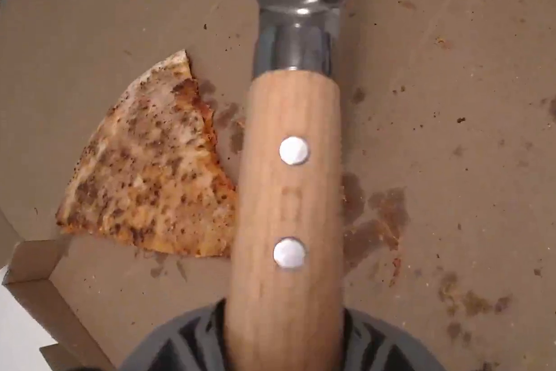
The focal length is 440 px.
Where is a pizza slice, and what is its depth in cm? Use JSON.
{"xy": [150, 187], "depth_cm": 32.5}
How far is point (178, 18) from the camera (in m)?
0.41
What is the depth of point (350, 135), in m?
0.28
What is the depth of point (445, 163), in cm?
24.1
